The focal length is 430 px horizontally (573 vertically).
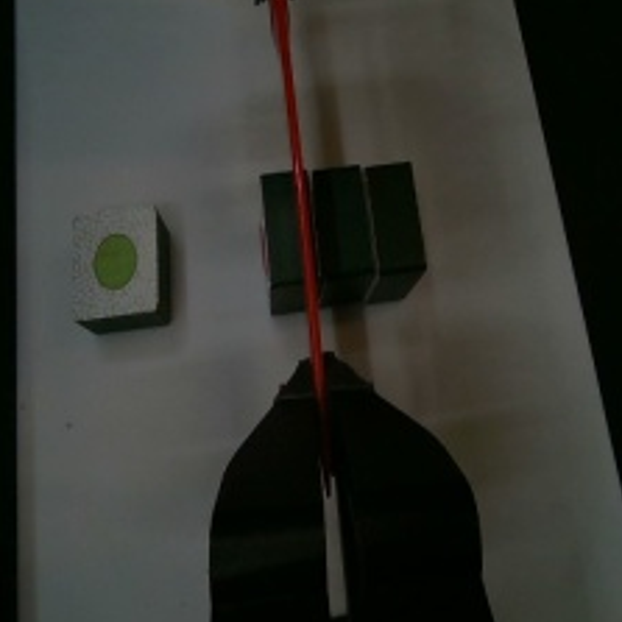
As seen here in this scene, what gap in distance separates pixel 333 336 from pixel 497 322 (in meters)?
0.074

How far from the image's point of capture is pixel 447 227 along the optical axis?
7.85 inches

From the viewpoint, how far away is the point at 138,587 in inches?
6.64

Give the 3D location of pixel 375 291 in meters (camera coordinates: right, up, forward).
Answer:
(0.026, 0.006, 0.178)

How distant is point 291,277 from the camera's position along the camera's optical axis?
0.513 feet

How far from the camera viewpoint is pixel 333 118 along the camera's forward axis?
0.206 metres

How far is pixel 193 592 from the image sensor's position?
171 millimetres

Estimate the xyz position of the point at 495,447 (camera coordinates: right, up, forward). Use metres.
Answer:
(0.079, -0.044, 0.183)

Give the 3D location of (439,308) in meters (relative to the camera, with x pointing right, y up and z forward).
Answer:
(0.058, 0.001, 0.193)

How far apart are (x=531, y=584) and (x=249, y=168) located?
0.182 m

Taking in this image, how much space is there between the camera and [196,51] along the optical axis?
0.209 metres

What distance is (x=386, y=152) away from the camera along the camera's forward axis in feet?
0.675

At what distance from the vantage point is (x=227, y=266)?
0.193 meters

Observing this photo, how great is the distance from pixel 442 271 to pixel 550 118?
84 mm

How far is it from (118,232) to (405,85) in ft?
0.465

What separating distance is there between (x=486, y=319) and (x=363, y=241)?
0.231ft

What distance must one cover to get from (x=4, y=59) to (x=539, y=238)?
0.263m

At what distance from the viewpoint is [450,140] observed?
0.675 feet
